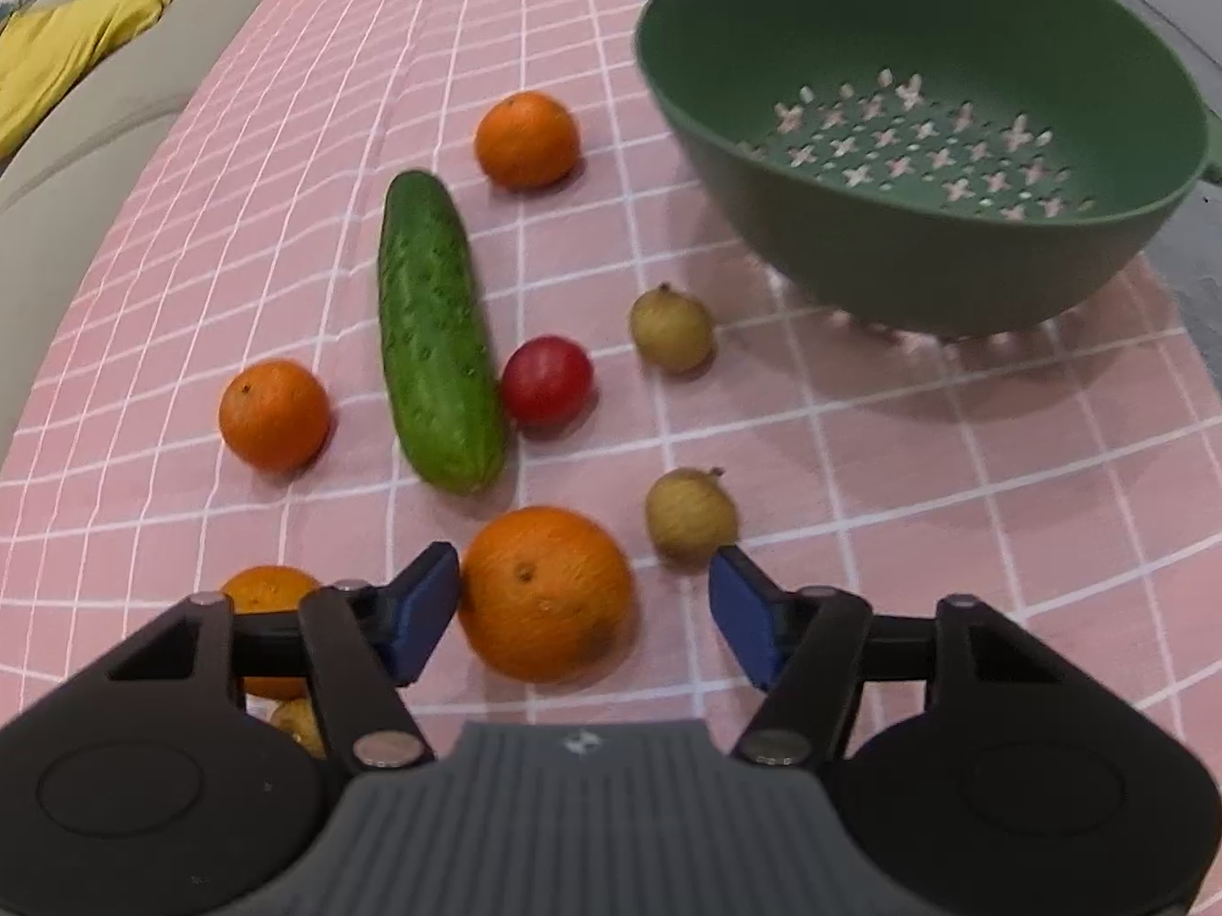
If someone named the wrong side of the green colander for the red tomato @ x=547, y=379 from the camera's view, which side would a correction say: right or left?
Answer: left
Is pulling the green colander to the right in the photo a way to move it away from the cucumber?
Answer: yes
If the camera were focused on the large orange @ x=547, y=581, would switching to the green colander mean focusing nearer?
Answer: no
